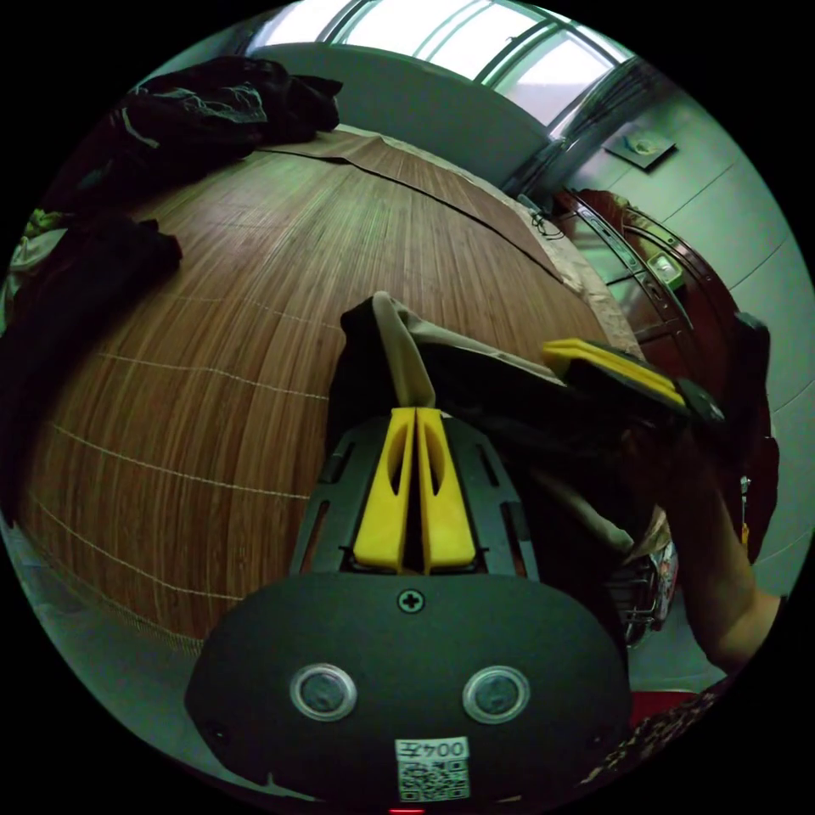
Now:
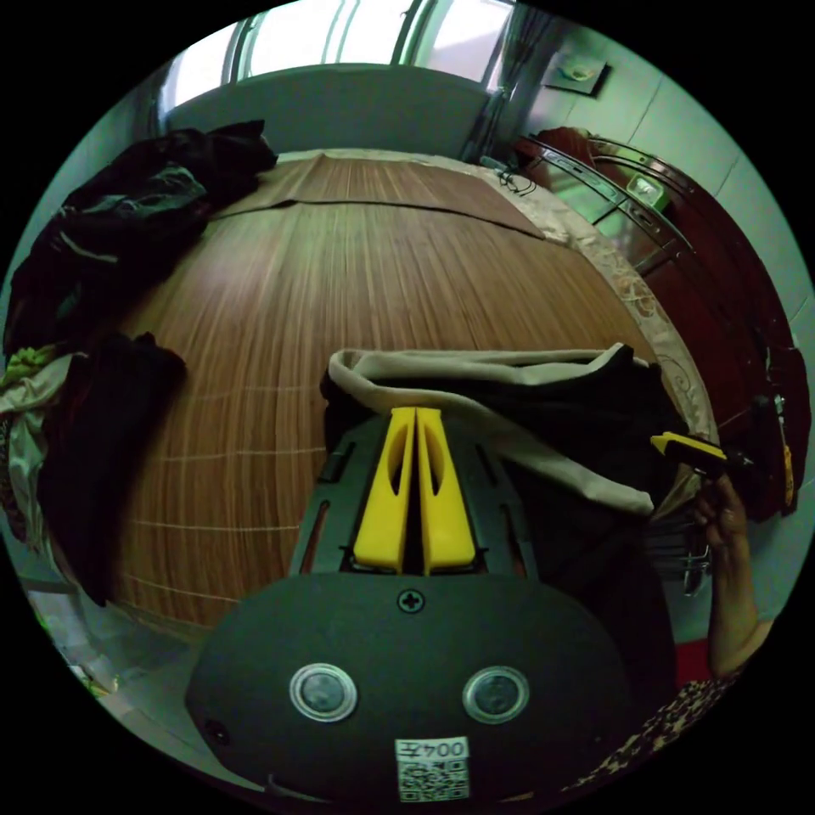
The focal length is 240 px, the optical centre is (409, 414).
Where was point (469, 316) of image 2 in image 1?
[495, 319]
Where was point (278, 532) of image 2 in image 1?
[231, 492]
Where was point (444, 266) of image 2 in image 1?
[477, 268]
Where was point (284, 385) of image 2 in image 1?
[291, 313]
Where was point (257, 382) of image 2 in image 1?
[260, 300]
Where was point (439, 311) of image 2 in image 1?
[468, 304]
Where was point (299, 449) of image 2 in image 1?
[289, 389]
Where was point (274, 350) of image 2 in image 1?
[290, 275]
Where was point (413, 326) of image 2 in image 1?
[443, 308]
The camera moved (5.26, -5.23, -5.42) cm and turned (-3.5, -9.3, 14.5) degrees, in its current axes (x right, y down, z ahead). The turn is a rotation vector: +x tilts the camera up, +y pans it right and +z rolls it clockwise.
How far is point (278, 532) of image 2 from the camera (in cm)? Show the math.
In image 1: (231, 492)
Lens distortion: too large to triangulate
Estimated depth: about 22.1 cm
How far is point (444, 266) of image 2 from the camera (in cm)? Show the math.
In image 1: (477, 268)
Lens distortion: too large to triangulate
Estimated depth: about 45.4 cm
